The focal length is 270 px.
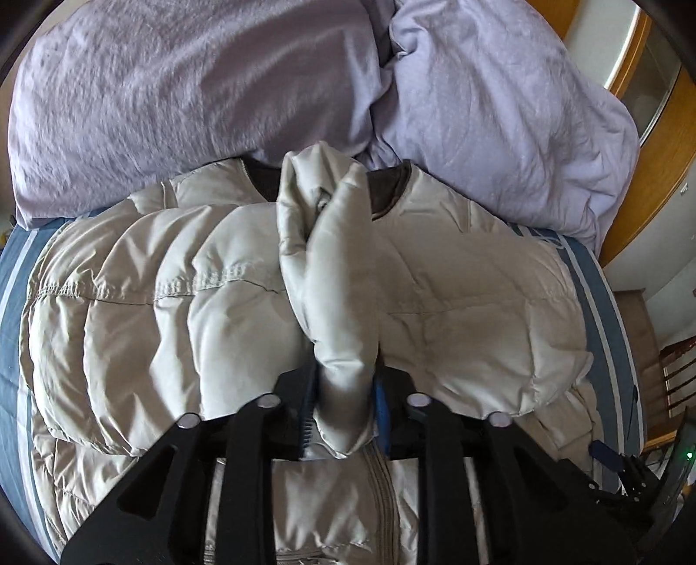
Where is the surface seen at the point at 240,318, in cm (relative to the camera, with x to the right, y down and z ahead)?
(-5.5, 1.9, 12.8)

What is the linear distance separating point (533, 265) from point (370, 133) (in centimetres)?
23.2

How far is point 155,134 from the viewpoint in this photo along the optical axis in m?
0.182

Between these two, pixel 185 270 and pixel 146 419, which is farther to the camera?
pixel 185 270

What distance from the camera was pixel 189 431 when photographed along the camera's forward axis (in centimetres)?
5.7

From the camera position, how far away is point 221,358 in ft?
0.392

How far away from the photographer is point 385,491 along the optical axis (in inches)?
4.57

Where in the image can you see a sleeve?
(331,261)

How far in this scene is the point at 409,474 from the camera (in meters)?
0.125

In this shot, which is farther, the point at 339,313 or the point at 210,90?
the point at 210,90

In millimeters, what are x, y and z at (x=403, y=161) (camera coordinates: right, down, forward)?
(68, -146, 300)

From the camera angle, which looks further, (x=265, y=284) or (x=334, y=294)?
(x=265, y=284)

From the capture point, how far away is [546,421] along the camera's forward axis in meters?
0.158

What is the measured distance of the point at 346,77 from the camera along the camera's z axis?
22.2 cm

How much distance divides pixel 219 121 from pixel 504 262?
0.300 metres

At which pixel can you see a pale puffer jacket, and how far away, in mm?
[152, 313], 132 mm

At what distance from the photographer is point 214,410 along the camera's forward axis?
0.112 m

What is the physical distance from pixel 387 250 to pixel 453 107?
178 millimetres

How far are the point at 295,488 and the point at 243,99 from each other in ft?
0.975
